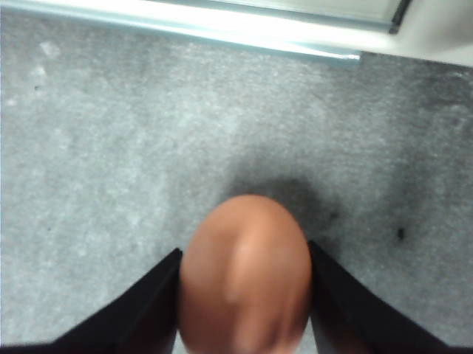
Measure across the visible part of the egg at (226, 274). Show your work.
Real size: about 3.8 cm
Edge pixels: (179, 274), (311, 274)
Apparent size = 311 - 179 = 132 px
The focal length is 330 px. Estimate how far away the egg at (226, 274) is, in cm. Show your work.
Depth = focal length * real size / apparent size = 330 * 3.8 / 132 = 9.5 cm
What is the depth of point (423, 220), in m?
0.119
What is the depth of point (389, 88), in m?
0.124
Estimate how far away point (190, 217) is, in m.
0.136
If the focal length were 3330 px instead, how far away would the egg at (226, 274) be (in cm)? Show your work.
Depth = focal length * real size / apparent size = 3330 * 3.8 / 132 = 95.9 cm
